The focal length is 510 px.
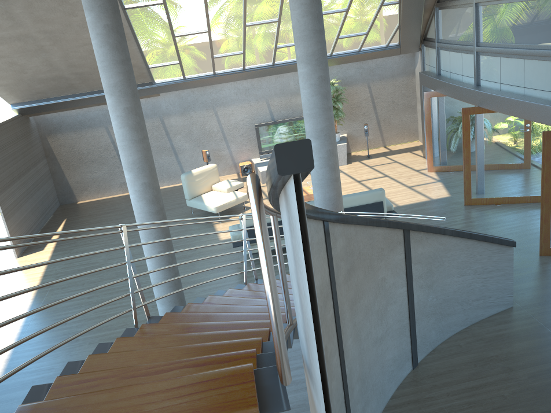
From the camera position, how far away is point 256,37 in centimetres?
1161

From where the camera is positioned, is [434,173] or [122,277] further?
[434,173]

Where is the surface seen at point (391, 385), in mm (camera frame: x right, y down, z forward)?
(1249, 1927, 5543)

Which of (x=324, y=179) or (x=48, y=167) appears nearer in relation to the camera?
(x=324, y=179)

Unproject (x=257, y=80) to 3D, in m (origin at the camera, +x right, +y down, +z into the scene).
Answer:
(-0.51, -3.55, 14.41)

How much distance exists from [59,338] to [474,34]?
355 inches

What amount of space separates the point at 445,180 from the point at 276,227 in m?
9.89

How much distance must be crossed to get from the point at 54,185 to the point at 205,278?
25.3ft

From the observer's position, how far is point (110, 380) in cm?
237

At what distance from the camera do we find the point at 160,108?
1425 cm

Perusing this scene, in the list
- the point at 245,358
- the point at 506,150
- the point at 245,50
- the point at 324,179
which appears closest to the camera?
the point at 245,358

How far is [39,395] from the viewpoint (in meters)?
2.38

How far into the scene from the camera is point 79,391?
2334mm

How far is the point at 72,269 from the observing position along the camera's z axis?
10.1m

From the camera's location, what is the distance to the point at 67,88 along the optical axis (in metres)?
12.3

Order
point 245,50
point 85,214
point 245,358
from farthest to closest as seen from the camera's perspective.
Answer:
point 85,214 → point 245,50 → point 245,358

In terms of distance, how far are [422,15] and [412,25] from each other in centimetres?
40

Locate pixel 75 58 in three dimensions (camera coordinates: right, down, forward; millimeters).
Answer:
(-4302, -3183, 11019)

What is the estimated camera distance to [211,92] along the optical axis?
1433 centimetres

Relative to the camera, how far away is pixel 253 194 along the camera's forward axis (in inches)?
62.3

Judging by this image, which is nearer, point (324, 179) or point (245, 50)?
point (324, 179)

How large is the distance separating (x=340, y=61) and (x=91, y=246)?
7785 mm

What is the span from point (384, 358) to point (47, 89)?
10.4m
